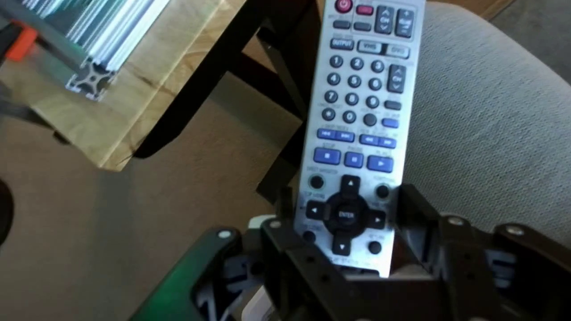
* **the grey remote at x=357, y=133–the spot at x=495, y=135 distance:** 26 cm
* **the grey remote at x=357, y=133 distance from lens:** 17 cm
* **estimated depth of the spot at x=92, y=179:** 136 cm
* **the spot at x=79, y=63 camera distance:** 32 cm
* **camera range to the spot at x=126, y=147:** 35 cm
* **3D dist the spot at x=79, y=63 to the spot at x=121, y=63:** 4 cm
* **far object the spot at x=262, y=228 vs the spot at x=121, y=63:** the spot at x=121, y=63
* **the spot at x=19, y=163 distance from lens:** 146 cm
